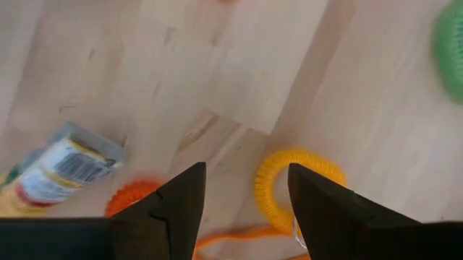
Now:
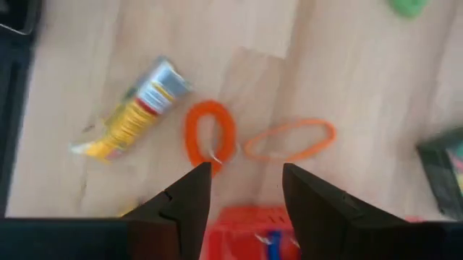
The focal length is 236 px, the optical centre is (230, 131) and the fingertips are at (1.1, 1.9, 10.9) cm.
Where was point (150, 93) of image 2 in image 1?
[38, 183]
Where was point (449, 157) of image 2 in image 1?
out of view
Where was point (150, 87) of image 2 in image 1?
[38, 174]
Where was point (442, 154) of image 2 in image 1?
out of view
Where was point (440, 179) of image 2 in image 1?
out of view
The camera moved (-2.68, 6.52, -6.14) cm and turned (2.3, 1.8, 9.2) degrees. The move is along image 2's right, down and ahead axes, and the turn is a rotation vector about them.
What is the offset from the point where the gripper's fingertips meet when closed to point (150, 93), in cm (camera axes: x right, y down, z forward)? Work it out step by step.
Match in image 1: (38, 183)
Lens distortion: small
Corrected for the turn = (38, 183) rotated by (-2.3, -1.8, -9.2) degrees = (35, 226)
Disparity in y = 226 − 93 = 133 px
Pixels from centre = 226 − 131 = 95 px
Depth = (focal length × move down − pixels from centre × move ahead) / disparity = (236 × 6.52 − 95 × (-6.14)) / 133 = (1538.72 − (-583.3)) / 133 = 2122.02 / 133 = 16.0 cm
Right of the camera = (x − centre x) × depth / focal length = (150 − 230) × 16.0 / 236 = -5.4 cm
Down from the camera = (y − centre y) × depth / focal length = (93 − 131) × 16.0 / 236 = -2.6 cm
Offset = (right, down, depth) − fingertips = (-5.4, -2.6, 16.0) − (1.1, 1.9, 10.9) = (-6.5, -4.5, 5.1) cm
Between the fingers? no
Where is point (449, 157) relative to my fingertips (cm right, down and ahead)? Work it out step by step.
Match in image 1: out of view, so can't triangulate
Depth ≈ 18.4 cm
Right of the camera ≈ 17.4 cm
Down from the camera ≈ 2.0 cm
Offset = (right, down, depth) − fingertips = (17.4, 2.0, 18.4) − (1.1, 1.9, 10.9) = (16.3, 0.1, 7.5) cm
Between the fingers? no
